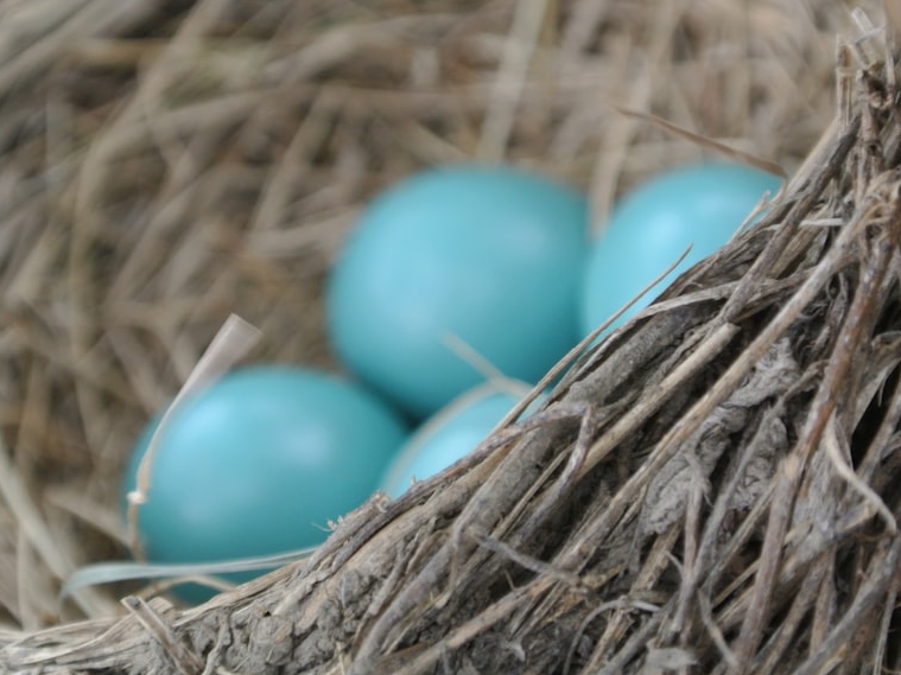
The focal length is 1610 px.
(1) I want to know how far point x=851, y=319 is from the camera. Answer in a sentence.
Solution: From the viewpoint of this photo, point x=851, y=319 is 10.4 centimeters away.
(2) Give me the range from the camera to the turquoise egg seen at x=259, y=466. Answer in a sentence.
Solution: The camera depth at the turquoise egg seen at x=259, y=466 is 13.9 centimeters.
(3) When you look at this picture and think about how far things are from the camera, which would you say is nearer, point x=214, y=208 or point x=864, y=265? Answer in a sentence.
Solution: Of point x=214, y=208 and point x=864, y=265, the one in front from the camera's view is point x=864, y=265.
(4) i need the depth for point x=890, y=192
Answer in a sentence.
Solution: From the lens, point x=890, y=192 is about 10.4 centimeters away.
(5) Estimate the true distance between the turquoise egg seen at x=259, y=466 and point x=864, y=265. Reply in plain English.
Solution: Straight-line distance, the turquoise egg seen at x=259, y=466 to point x=864, y=265: 5.7 centimeters.
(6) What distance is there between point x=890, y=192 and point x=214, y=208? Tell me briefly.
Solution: Straight-line distance, point x=890, y=192 to point x=214, y=208: 8.5 centimeters.
